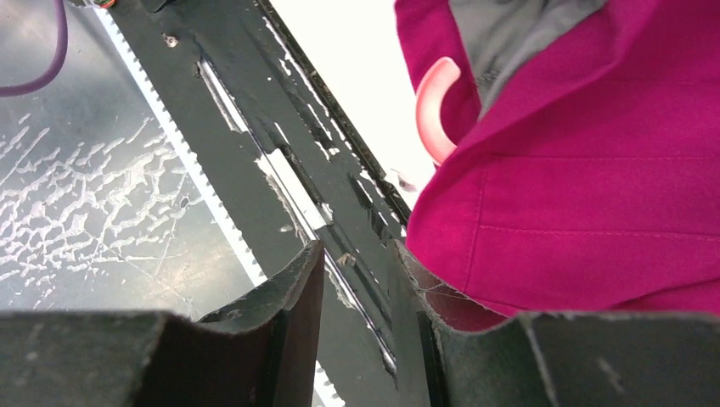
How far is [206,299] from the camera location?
0.997 feet

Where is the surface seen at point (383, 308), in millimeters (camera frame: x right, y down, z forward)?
(18, 74, 264)

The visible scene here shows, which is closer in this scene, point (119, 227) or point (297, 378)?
point (297, 378)

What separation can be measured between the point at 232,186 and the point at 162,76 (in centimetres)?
11.5

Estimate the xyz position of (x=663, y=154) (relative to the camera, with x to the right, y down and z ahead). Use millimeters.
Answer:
(151, -25, 179)

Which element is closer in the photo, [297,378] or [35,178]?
[297,378]

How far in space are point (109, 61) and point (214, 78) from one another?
0.114 meters

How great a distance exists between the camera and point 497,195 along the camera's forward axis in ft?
0.650

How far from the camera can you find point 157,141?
0.313 metres

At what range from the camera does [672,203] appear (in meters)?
0.170

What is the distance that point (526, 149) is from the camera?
196 mm

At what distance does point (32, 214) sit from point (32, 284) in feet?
0.231

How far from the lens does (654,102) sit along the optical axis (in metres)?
0.183

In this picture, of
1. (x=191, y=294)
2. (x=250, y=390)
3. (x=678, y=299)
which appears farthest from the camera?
(x=191, y=294)

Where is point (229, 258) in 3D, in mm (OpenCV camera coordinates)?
(-104, 43, 296)

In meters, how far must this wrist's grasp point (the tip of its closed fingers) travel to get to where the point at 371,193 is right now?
0.118

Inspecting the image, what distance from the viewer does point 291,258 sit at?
281mm

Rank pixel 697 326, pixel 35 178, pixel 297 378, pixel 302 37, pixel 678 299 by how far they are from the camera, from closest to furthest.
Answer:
pixel 697 326, pixel 297 378, pixel 678 299, pixel 302 37, pixel 35 178

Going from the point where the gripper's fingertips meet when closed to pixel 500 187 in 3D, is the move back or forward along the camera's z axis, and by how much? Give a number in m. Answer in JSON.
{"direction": "forward", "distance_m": 0.049}

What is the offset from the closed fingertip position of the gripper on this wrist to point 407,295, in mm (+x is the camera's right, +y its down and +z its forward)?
(14, 5, -60)

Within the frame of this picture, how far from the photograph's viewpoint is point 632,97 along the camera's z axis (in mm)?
185

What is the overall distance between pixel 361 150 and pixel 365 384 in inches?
6.72

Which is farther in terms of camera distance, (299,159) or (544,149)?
(299,159)

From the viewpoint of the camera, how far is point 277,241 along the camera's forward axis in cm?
28.4

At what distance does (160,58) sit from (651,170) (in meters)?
0.354

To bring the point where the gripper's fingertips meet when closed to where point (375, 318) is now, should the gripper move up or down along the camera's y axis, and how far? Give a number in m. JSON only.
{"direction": "down", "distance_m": 0.065}

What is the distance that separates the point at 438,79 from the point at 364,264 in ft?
0.442
